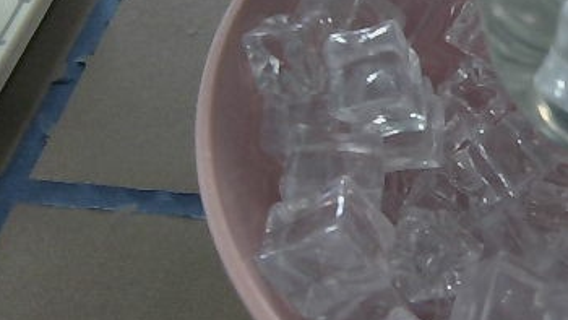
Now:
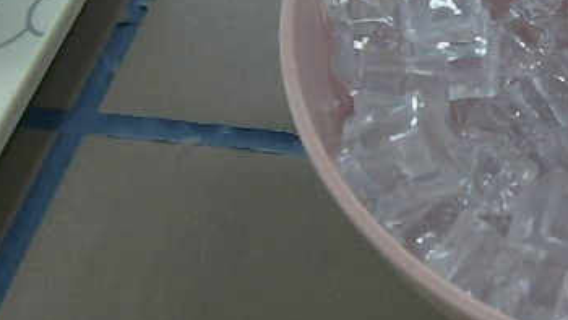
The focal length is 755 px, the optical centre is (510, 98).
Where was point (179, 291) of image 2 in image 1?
out of view
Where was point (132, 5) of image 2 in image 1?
[69, 61]
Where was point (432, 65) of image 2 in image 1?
[367, 142]
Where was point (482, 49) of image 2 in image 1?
[420, 124]
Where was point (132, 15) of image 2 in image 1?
[69, 72]
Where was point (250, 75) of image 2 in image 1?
[192, 135]
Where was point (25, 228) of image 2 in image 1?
out of view
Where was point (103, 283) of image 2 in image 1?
out of view
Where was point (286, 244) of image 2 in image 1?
out of view
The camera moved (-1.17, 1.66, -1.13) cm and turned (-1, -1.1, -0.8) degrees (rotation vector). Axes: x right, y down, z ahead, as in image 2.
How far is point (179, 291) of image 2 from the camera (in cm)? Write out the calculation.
In image 1: out of view, so can't triangulate
Estimated depth: about 25.0 cm
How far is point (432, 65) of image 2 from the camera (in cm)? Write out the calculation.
In image 1: (367, 142)
Lens distortion: small
Corrected for the turn = (367, 142) rotated by (1, 1.1, 0.8) degrees = (382, 127)
Disparity in y = 127 - 65 = 62 px
Pixels from centre = 127 - 98 = 29 px
Depth = (focal length * move down - pixels from centre * move ahead) / disparity = (755 * 1.66 - 29 * (-1.13)) / 62 = (1253.3 - (-32.77)) / 62 = 1286.07 / 62 = 20.7 cm
